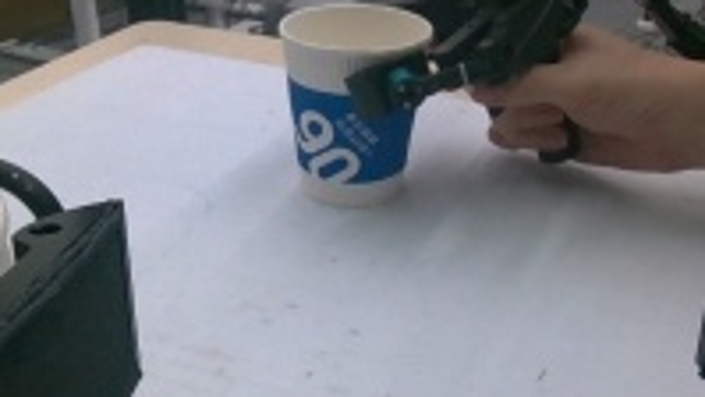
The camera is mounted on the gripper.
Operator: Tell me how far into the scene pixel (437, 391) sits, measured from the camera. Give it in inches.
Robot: I'd say 11.7 in.
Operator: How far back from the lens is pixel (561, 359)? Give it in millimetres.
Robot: It's 317 mm away.
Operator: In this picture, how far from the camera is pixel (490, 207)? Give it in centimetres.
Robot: About 42.8 cm from the camera.
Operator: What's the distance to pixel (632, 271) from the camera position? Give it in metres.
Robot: Maybe 0.376 m.
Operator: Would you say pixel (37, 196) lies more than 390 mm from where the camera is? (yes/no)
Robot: No
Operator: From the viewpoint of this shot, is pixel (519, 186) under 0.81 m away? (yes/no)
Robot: Yes
